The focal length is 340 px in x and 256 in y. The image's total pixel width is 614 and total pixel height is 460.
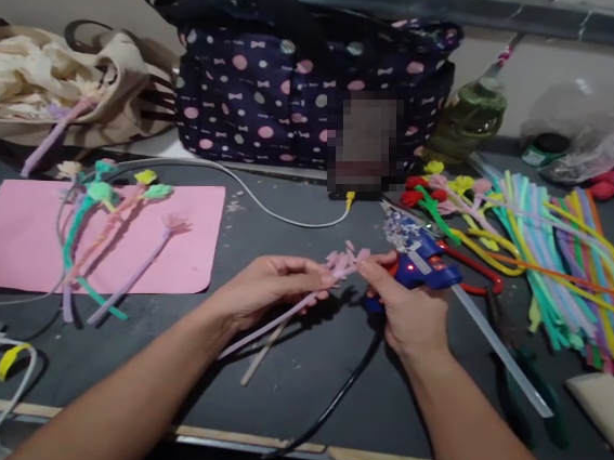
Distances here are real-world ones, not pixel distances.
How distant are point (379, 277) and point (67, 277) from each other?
34.3 cm

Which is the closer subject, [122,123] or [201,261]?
[201,261]

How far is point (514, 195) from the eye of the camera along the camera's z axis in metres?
0.509

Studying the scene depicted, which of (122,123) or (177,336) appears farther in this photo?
(122,123)

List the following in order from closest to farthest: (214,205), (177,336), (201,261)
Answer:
1. (177,336)
2. (201,261)
3. (214,205)

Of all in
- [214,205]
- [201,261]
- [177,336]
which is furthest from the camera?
[214,205]

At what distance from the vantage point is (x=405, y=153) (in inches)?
19.23

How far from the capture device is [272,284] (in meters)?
0.322

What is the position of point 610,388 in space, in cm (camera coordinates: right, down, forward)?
(29.6, 20.4, 34.0)

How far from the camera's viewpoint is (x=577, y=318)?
38.8 cm

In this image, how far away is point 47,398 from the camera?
0.322 meters

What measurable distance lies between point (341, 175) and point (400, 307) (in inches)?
10.69

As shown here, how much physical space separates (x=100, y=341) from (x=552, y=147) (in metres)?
0.754

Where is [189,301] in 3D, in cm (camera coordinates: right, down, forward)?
(-13.4, 10.7, 39.2)

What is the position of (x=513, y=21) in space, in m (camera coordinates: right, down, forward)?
(0.244, -0.327, 0.395)

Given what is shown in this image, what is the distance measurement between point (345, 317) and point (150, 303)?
0.218 meters

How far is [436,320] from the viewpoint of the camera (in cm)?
29.5

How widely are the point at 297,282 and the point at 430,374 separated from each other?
0.150m

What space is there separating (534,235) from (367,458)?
39.8 centimetres

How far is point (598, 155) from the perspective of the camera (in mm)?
542

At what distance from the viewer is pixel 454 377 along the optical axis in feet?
0.948

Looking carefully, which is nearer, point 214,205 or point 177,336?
point 177,336

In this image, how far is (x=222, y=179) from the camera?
1.669ft
